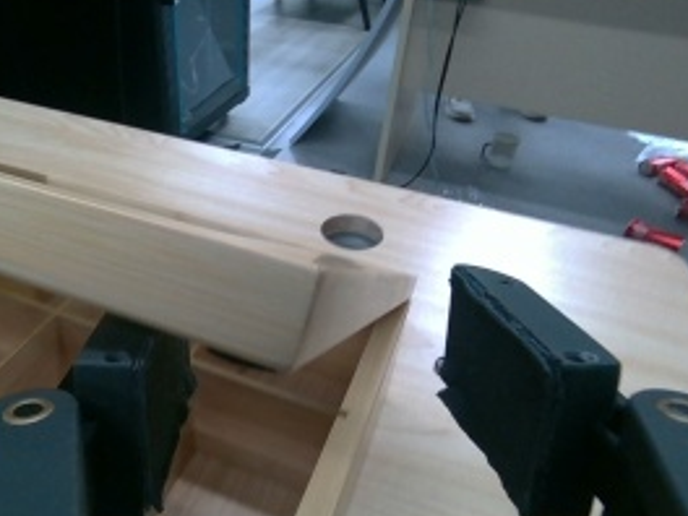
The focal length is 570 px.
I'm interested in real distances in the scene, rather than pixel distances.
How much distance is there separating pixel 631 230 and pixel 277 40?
1.885 m

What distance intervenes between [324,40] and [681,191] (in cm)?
174.5

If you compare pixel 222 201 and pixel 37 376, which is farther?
pixel 222 201

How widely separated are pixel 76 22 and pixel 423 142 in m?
1.189

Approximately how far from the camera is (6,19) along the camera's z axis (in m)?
1.209

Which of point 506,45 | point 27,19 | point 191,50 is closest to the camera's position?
point 27,19

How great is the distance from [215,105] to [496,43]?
0.973m

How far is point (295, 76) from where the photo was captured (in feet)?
8.189

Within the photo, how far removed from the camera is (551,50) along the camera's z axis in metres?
1.488

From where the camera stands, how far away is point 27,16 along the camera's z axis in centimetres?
123.9

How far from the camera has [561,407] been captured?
0.073 m

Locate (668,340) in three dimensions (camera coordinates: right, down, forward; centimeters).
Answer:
(20.9, 5.4, 39.5)

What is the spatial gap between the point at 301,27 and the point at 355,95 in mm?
873

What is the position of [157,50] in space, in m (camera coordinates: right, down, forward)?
(-0.501, -0.556, 1.480)

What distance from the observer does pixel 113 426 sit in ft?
0.225

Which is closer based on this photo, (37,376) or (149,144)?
(37,376)

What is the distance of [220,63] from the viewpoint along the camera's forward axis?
78.76 inches

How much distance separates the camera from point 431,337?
370 mm

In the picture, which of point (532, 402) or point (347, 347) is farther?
point (347, 347)

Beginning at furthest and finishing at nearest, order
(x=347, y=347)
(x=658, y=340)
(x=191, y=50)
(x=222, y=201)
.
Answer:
(x=191, y=50) > (x=222, y=201) > (x=658, y=340) > (x=347, y=347)

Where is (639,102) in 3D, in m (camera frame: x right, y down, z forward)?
(0.718, -0.381, 1.501)

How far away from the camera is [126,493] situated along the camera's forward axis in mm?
71

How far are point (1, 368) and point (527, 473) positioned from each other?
0.218 meters
